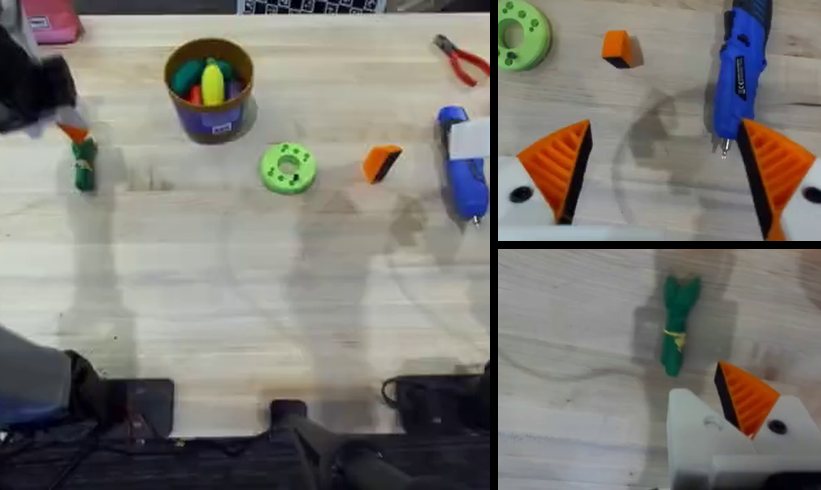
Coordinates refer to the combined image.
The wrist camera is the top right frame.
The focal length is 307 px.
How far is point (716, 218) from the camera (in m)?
0.393
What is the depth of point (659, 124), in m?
0.393
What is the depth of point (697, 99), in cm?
39.1
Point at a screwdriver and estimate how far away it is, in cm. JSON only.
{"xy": [740, 54], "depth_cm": 34.8}
